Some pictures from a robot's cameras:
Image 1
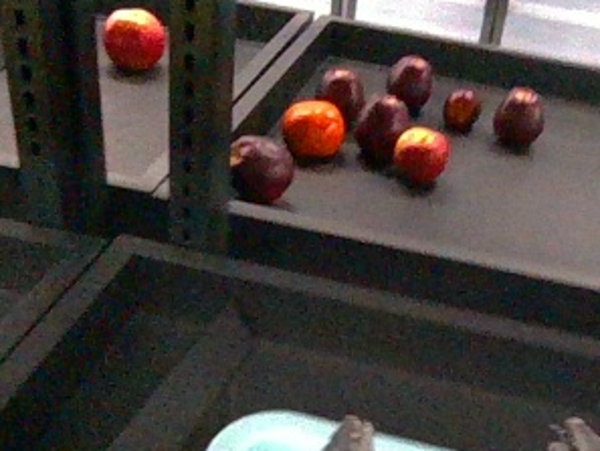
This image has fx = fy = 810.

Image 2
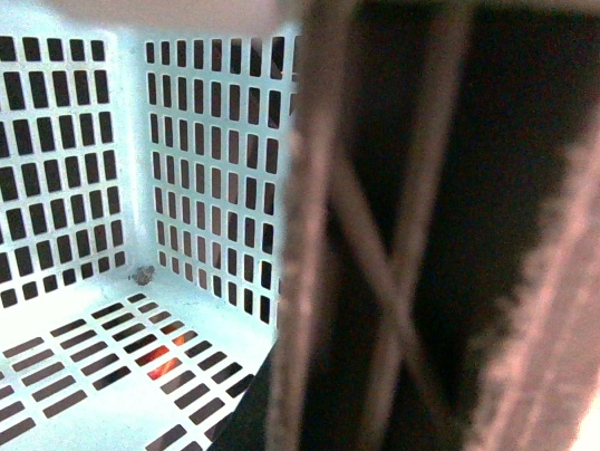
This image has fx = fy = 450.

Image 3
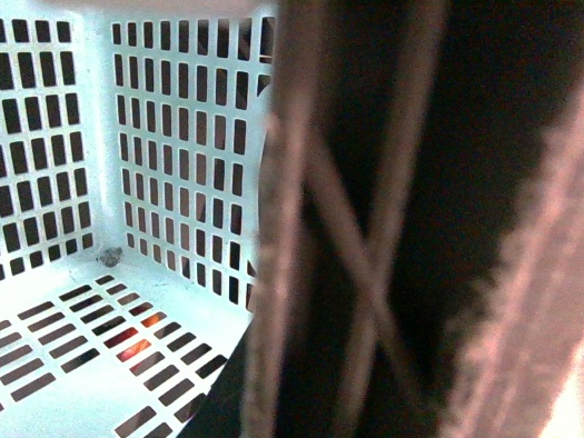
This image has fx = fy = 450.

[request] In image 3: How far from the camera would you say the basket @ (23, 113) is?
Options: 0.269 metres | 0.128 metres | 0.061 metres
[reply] 0.269 metres
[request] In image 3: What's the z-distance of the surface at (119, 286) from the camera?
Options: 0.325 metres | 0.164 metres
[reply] 0.325 metres
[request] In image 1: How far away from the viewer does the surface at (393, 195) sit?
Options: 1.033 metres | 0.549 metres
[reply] 1.033 metres
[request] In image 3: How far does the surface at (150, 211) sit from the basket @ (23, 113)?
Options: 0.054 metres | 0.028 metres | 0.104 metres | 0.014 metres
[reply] 0.104 metres
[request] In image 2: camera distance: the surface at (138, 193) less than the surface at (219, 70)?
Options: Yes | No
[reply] No
